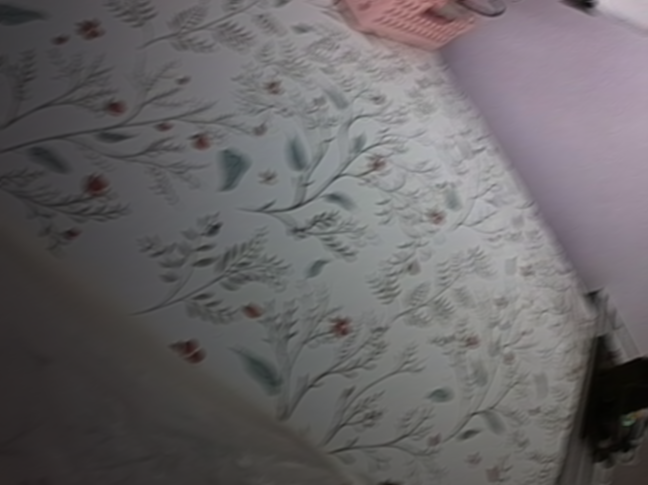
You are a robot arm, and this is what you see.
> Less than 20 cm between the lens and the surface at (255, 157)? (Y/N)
N.
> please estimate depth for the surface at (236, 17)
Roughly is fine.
37 cm.
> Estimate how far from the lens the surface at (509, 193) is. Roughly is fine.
Estimated at 59 cm.
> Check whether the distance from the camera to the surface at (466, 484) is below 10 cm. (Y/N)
N.
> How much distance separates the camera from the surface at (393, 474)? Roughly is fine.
Its depth is about 27 cm.
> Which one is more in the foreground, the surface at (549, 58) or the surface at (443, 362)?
The nearer one is the surface at (443, 362).
